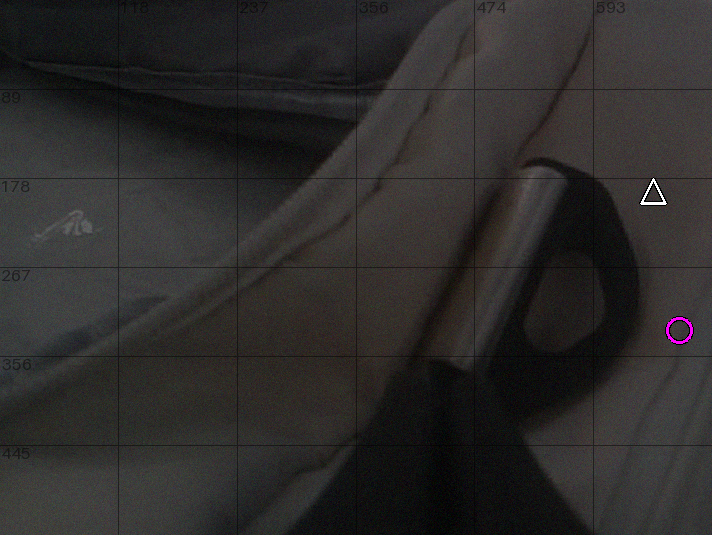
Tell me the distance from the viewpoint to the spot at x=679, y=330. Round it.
Estimated at 16cm.
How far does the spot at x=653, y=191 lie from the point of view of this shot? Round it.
The spot at x=653, y=191 sits about 17cm away.
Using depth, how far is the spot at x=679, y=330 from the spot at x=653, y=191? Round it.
Roughly 3cm in a straight line.
